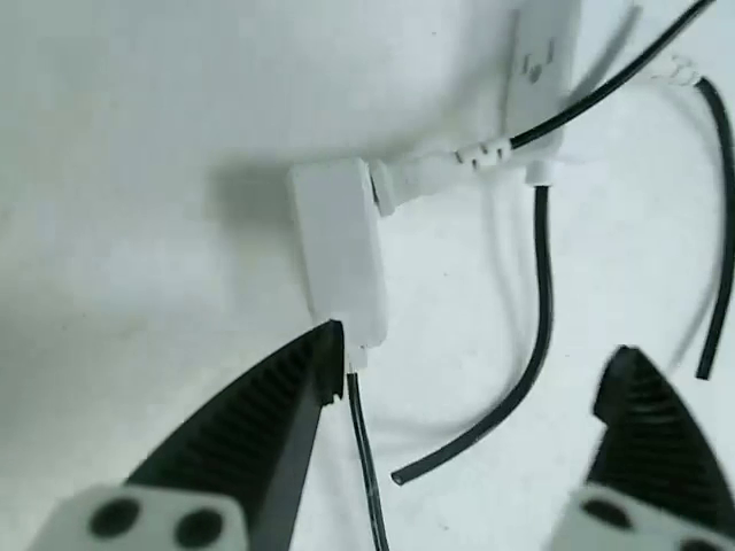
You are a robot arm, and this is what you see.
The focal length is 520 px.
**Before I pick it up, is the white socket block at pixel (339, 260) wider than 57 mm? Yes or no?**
no

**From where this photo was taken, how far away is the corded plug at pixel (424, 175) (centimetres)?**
16.5 cm

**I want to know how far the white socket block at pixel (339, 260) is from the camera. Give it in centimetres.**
16.0 cm

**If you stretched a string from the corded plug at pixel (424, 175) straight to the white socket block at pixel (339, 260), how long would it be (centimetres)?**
3.8 cm

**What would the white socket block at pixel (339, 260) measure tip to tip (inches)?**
2.6 in

